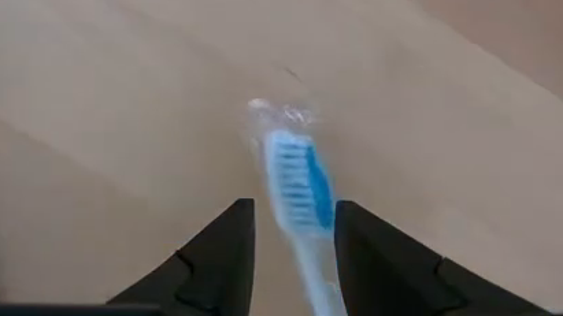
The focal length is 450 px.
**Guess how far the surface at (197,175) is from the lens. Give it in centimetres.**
approx. 13 centimetres

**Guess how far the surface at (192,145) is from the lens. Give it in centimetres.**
approx. 13 centimetres

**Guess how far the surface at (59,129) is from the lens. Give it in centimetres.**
approx. 12 centimetres

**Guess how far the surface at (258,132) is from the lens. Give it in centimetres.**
approx. 13 centimetres

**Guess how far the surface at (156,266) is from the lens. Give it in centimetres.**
approx. 13 centimetres

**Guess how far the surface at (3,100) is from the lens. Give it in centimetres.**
approx. 12 centimetres

